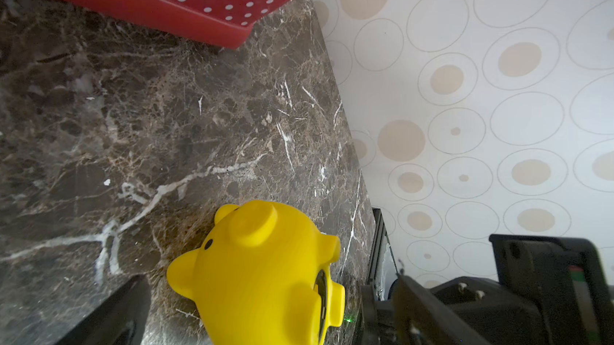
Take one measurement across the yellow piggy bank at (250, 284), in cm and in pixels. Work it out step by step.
True span ≈ 13.0 cm
Opposite edges: (169, 284), (339, 284)
Span in the image = 339 - 169 = 170 px
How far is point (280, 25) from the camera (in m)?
0.388
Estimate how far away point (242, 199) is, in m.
0.259
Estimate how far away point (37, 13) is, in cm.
14.4
